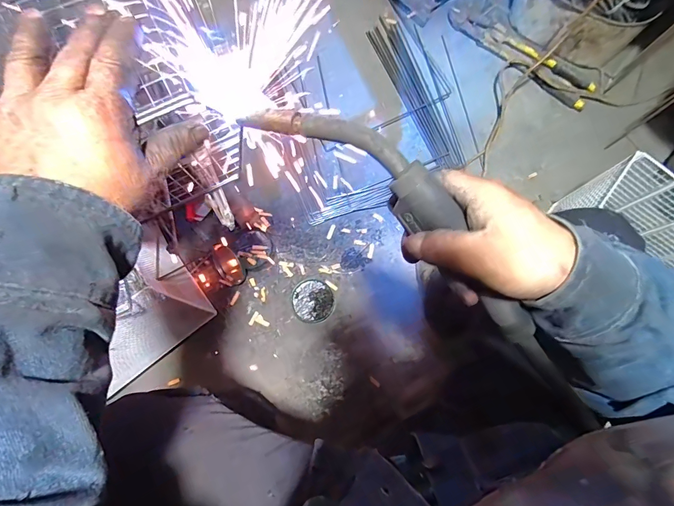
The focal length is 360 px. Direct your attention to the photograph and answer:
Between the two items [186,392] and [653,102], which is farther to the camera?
[653,102]

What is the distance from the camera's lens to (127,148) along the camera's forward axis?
0.731 ft

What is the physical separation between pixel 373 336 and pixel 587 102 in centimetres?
77.7

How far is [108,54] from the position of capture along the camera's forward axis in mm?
223

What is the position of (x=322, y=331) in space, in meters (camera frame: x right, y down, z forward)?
(-0.032, 0.178, 0.799)

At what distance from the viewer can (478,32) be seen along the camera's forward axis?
0.93 m

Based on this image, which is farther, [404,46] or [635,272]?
[404,46]

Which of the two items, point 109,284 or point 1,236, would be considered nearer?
point 1,236

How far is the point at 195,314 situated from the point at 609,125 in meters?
1.06

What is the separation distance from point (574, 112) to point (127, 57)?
101.4 centimetres

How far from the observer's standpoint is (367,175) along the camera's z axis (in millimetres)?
879

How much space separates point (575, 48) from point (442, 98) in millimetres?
334

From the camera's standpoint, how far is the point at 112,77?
0.22 meters

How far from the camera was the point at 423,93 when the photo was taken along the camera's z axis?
3.027 feet

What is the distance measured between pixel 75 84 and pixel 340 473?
45.0 centimetres

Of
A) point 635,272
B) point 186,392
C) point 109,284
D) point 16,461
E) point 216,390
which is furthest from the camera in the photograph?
point 216,390

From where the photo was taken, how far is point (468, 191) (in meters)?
0.23

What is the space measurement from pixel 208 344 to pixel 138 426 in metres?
0.42

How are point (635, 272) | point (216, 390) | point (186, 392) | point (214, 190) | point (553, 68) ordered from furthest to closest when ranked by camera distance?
point (553, 68), point (216, 390), point (186, 392), point (214, 190), point (635, 272)

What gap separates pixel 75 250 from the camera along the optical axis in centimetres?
19.5

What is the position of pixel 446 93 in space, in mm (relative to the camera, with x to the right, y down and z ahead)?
(284, -406, 922)

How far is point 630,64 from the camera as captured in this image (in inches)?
35.32

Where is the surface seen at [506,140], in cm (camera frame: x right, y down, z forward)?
(41.1, -26.9, 85.7)
